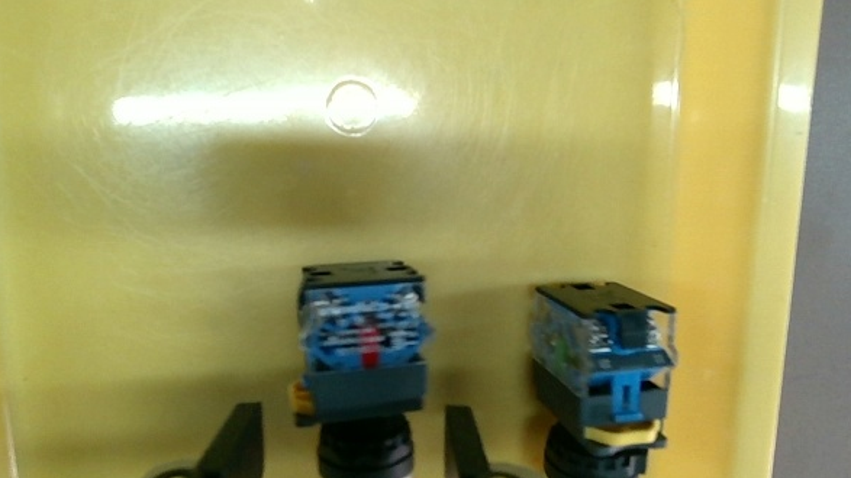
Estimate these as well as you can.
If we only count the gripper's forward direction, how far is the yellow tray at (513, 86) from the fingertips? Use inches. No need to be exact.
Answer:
1
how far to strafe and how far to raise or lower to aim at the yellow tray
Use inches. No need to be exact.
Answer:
right by 2, then up by 4
